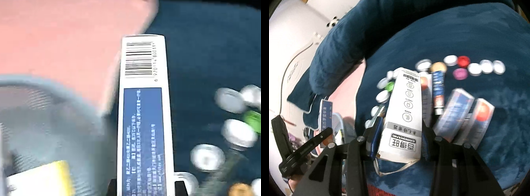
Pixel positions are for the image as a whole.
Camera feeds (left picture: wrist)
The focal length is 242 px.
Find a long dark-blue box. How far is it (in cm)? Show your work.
Pixel: (146, 140)
Edges: (116, 166), (173, 164)
Size in the image = √((173 − 116)² + (166 − 164)²) = 57 px
Physical size ≈ 2.6 cm
Depth = focal length × physical size ÷ size in the image = 242 × 2.6 ÷ 57 = 11.0 cm
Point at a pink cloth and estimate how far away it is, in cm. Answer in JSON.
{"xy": [13, 33], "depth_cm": 34.4}
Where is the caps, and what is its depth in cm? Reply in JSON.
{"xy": [237, 132], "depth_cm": 27.9}
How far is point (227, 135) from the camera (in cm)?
27.9
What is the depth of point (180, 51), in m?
0.38
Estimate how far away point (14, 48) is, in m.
0.33
